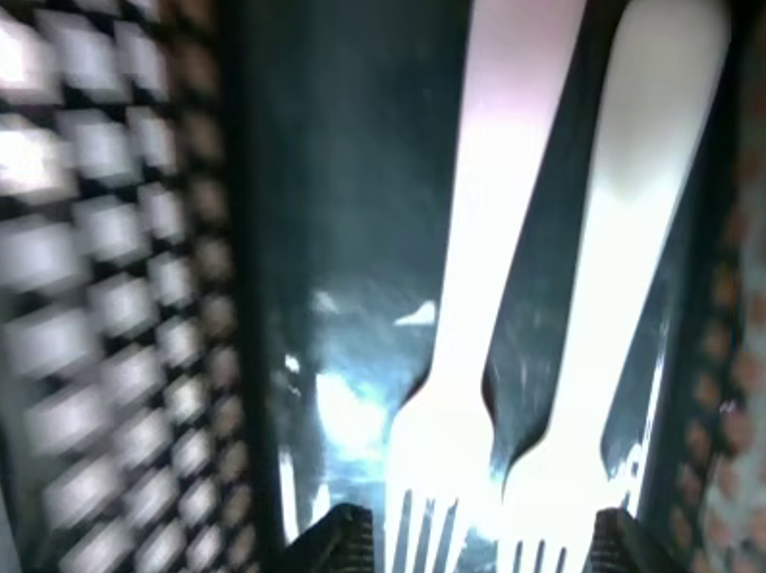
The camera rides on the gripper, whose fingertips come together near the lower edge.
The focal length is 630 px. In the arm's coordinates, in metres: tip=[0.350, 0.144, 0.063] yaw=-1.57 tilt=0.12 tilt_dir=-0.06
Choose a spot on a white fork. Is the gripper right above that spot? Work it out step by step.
White fork: at (670, 41)
Going straight down, the gripper lands at: (477, 381)
Offset right in the image ~ 0.038 m
Offset up in the image ~ 0.079 m
Image right, in the arm's axes = (cos(yaw), sin(yaw)) = (cos(-1.57), sin(-1.57)) = (0.001, -1.000)
Image up, in the arm's axes = (-sin(yaw), cos(yaw)) = (1.000, 0.001)
Move = offset right * image right + offset up * image up = 0.038 * (0.001, -1.000) + 0.079 * (1.000, 0.001) = (0.079, -0.038) m
New position = tip + move = (0.350, 0.144) + (0.079, -0.038) = (0.429, 0.106) m
Distance to move = sqrt(0.079**2 + (-0.038)**2) = 0.088 m
Lined up (within 0.02 m)? 0.088 >= 0.02, so no
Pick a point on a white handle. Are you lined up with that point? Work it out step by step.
White handle: at (525, 12)
Going straight down, the gripper lands at: (477, 381)
Offset right in the image ~ 0.009 m
Offset up in the image ~ 0.084 m
Image right, in the arm's axes = (cos(yaw), sin(yaw)) = (cos(-1.57), sin(-1.57)) = (0.001, -1.000)
Image up, in the arm's axes = (-sin(yaw), cos(yaw)) = (1.000, 0.001)
Move = offset right * image right + offset up * image up = 0.009 * (0.001, -1.000) + 0.084 * (1.000, 0.001) = (0.084, -0.009) m
New position = tip + move = (0.350, 0.144) + (0.084, -0.009) = (0.434, 0.135) m
Distance to move = sqrt(0.084**2 + (-0.009)**2) = 0.084 m
Lined up (within 0.02 m)? 0.084 >= 0.02, so no
